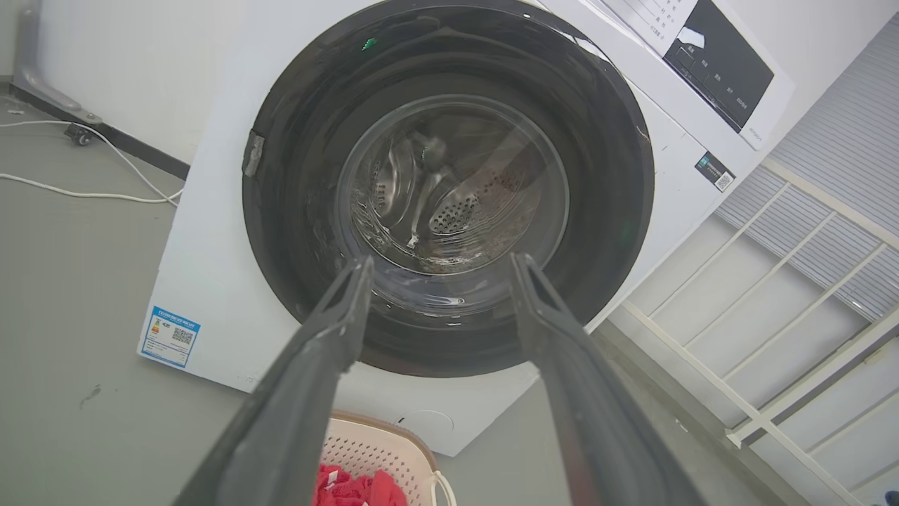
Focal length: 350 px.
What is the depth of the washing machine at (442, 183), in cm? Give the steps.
Real size ≈ 61.3 cm
Opposite edges: (211, 111), (665, 254)
Apparent size = √((665 - 211)² + (254 - 111)²) = 476 px
Distance = focal length · real size / apparent size = 350 · 61.3 / 476 = 45.1 cm
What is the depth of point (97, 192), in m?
0.775
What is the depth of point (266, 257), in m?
0.428
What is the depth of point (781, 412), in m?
1.404
